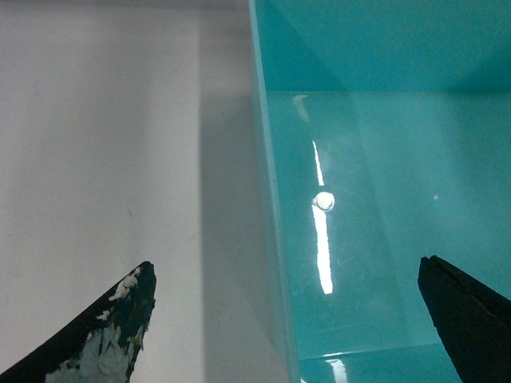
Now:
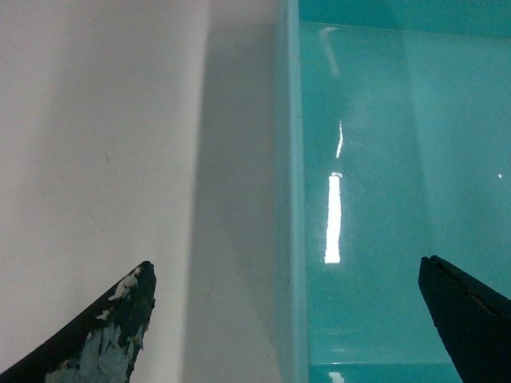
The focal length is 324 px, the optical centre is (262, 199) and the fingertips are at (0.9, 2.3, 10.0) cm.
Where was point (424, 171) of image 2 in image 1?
[377, 198]
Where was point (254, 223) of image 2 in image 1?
[251, 254]
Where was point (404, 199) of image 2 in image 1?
[364, 223]
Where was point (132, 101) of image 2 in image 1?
[145, 166]
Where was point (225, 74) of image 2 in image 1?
[216, 138]
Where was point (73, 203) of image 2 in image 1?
[109, 252]
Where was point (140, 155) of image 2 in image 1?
[157, 208]
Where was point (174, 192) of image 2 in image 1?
[185, 235]
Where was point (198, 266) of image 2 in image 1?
[211, 292]
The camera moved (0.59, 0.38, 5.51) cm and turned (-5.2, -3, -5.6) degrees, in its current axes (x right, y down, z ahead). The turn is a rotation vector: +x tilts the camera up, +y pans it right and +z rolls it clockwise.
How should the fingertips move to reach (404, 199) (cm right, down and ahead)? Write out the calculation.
In image 1: (364, 223)
Lens distortion: small
Without the rotation = (364, 223) rotated by (5.2, 3, 5.6) degrees = (381, 205)
Parallax in x = 381 - 404 = -23 px
Pixels from centre = 381 - 262 = 119 px
Depth = (focal length * move right - pixels from centre * move ahead) / parallax = (324 * 0.59 - 119 * 5.51) / (-23) = (191.16 - 655.69) / (-23) = -464.53 / (-23) = 20.2 cm
Right of the camera = (x - centre x) * depth / focal length = (404 - 262) * 20.2 / 324 = 8.9 cm
Down from the camera = (y - centre y) * depth / focal length = (199 - 199) * 20.2 / 324 = 0.0 cm
Offset = (right, down, depth) - fingertips = (8.9, 0.0, 20.2) - (0.9, 2.3, 10.0) = (8.0, -2.3, 10.2) cm
If I closed now, would that point be between the fingertips? no
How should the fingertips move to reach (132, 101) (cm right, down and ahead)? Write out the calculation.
In image 1: (145, 166)
Lens distortion: small
Without the rotation = (145, 166) rotated by (5.2, 3, 5.6) degrees = (167, 126)
Parallax in x = 167 - 132 = 35 px
Pixels from centre = 167 - 262 = -95 px
Depth = (focal length * move right - pixels from centre * move ahead) / parallax = (324 * 0.59 - (-95) * 5.51) / 35 = (191.16 - (-523.45)) / 35 = 714.61 / 35 = 20.4 cm
Right of the camera = (x - centre x) * depth / focal length = (132 - 262) * 20.4 / 324 = -8.2 cm
Down from the camera = (y - centre y) * depth / focal length = (101 - 199) * 20.4 / 324 = -6.2 cm
Offset = (right, down, depth) - fingertips = (-8.2, -6.2, 20.4) - (0.9, 2.3, 10.0) = (-9.1, -8.5, 10.4) cm
If I closed now, would that point be between the fingertips? no
